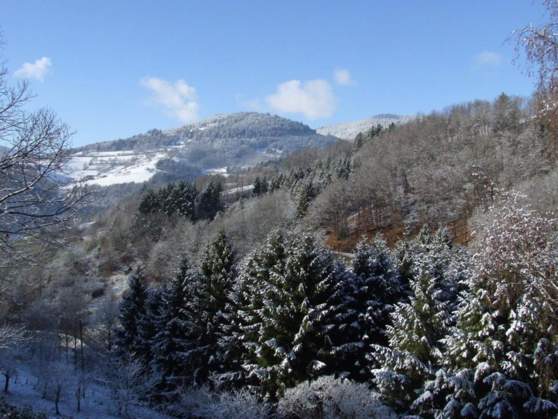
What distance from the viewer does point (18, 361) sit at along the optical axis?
33.8 meters

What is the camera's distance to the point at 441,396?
1507 centimetres

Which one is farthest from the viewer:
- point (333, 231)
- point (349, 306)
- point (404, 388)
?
point (333, 231)

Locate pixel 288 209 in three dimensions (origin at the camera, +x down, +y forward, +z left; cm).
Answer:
(5, 7176, -180)

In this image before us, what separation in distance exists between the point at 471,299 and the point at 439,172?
196 feet

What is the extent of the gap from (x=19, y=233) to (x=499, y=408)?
1492cm

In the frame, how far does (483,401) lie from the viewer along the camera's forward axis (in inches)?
526

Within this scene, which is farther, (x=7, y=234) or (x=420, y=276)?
(x=420, y=276)

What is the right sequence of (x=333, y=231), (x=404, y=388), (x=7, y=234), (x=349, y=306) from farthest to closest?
1. (x=333, y=231)
2. (x=349, y=306)
3. (x=404, y=388)
4. (x=7, y=234)

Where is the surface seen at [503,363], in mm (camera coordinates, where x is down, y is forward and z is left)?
(5446, 13217, -7949)

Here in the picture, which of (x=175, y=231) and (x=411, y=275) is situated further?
(x=175, y=231)

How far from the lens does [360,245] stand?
23.5m

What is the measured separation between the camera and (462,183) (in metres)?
65.2

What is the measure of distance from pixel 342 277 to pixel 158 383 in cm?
1519

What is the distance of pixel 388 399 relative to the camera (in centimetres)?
1643

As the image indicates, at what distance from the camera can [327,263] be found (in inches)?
880

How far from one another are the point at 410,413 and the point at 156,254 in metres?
56.5

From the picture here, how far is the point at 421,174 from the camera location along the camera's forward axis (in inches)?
2748

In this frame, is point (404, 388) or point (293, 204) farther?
point (293, 204)

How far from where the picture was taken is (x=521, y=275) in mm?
8382

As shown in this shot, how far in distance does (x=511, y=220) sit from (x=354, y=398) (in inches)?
414

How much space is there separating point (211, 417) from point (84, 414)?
38.9 feet

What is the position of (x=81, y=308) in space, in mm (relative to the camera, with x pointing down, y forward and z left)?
(12219, 48276, 24428)
